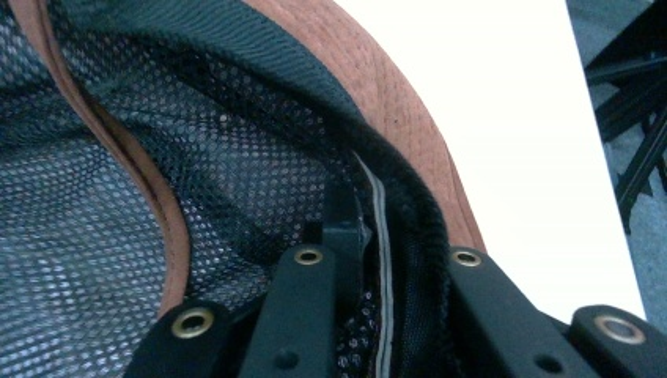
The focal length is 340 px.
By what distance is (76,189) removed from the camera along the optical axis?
0.129 meters

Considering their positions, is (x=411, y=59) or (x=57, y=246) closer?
(x=57, y=246)

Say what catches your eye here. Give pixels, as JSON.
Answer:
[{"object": "hat", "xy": [408, 142]}]

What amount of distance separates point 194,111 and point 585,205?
0.188m

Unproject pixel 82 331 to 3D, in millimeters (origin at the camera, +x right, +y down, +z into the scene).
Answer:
(-71, 40, 96)

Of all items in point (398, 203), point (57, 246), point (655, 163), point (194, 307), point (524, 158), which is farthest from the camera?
point (655, 163)

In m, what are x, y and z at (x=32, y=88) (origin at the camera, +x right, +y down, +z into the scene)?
(-0.117, -0.039, 0.132)

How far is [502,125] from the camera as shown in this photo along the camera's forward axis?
186 millimetres

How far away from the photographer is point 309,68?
0.315ft

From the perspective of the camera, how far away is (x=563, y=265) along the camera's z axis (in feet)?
0.497

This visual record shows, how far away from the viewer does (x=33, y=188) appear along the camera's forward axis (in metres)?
0.124

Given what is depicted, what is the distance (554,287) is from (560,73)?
5.85 inches

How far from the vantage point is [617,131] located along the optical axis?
105.5 cm

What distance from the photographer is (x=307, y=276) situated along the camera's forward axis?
6.9cm

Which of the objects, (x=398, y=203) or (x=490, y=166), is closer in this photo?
(x=398, y=203)

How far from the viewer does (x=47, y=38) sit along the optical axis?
0.122 metres

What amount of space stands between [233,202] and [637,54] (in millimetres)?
1242

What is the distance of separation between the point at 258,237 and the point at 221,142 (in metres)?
0.037
